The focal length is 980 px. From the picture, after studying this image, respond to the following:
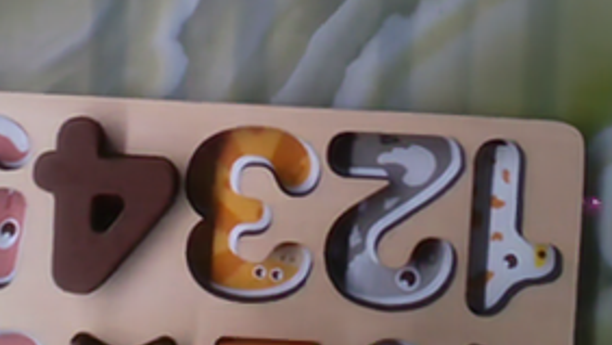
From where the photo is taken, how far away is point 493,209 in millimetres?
271

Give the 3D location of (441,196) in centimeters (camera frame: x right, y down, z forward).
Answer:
(3.7, 0.6, 27.0)

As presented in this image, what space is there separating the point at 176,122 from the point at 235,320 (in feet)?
0.186

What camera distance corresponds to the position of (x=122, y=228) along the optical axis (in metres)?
0.260

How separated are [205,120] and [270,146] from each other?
1.9 cm

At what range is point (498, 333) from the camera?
273 millimetres

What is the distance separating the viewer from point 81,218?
0.260 m

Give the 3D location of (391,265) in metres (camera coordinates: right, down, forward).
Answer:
(0.023, 0.025, 0.270)

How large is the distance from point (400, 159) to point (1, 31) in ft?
0.383

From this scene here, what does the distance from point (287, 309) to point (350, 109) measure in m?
0.058

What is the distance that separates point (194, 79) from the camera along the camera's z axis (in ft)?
0.892

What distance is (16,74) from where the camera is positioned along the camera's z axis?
271 millimetres

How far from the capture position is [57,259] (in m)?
0.264

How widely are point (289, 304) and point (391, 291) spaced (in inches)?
1.12

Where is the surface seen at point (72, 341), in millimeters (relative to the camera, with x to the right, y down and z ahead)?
(-64, 46, 270)

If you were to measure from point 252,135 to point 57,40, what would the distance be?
0.200 feet

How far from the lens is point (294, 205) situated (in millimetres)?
269

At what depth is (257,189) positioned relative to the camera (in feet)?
0.883
